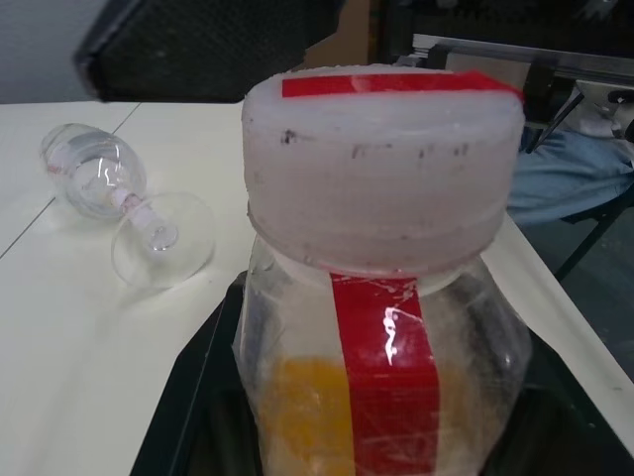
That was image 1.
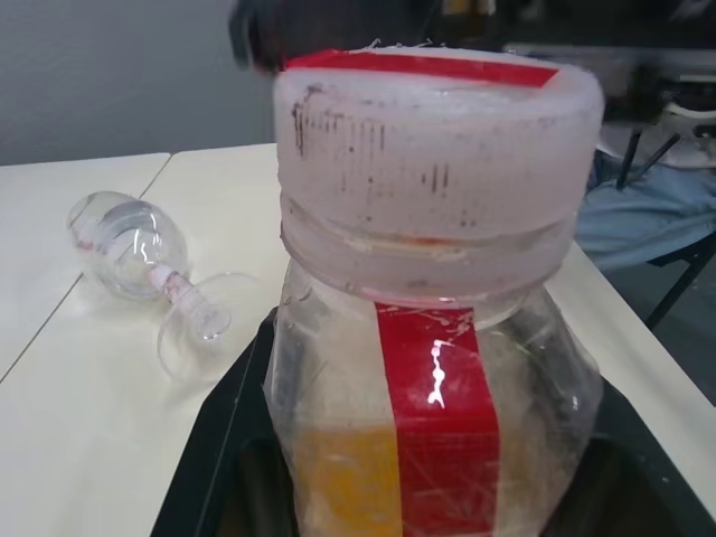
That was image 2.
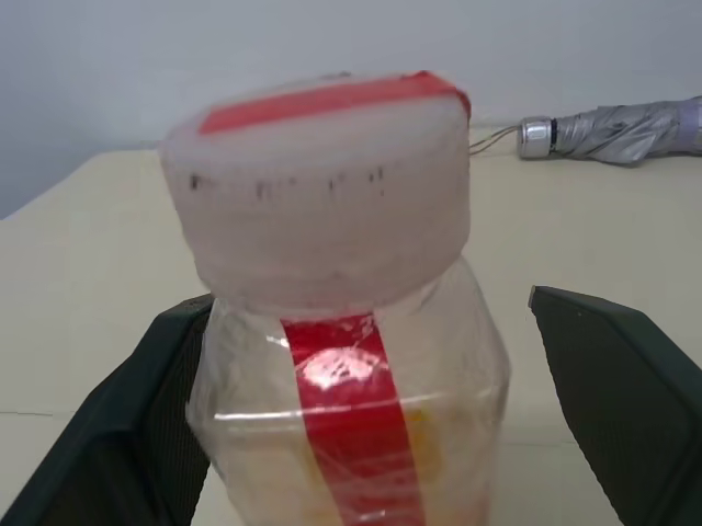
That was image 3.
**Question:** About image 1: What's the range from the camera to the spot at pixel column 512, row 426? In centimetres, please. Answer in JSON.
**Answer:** {"result_cm": 6.4}

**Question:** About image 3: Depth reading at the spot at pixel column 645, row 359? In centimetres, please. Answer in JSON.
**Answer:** {"result_cm": 6.4}

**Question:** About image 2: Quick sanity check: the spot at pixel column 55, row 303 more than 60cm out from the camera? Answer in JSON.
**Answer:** {"result": false}

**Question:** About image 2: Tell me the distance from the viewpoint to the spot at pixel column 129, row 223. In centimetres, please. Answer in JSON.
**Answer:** {"result_cm": 29.3}

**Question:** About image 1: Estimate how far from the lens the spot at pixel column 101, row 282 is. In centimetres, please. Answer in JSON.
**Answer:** {"result_cm": 26.3}

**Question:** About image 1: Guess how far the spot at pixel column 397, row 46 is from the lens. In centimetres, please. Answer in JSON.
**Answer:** {"result_cm": 10.8}

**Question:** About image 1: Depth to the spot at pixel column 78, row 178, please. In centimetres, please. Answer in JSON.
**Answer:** {"result_cm": 28.6}

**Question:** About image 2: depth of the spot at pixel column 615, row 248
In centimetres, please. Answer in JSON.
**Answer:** {"result_cm": 86.5}

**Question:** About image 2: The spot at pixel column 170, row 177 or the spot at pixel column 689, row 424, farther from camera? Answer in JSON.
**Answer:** {"result": "spot at pixel column 170, row 177"}

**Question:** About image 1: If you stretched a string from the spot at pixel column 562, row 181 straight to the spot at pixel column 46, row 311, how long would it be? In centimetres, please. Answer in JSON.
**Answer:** {"result_cm": 93.6}

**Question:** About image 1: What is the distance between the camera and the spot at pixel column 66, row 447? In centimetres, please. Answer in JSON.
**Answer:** {"result_cm": 17.9}

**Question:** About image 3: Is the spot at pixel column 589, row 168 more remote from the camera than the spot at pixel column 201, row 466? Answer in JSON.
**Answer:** {"result": true}

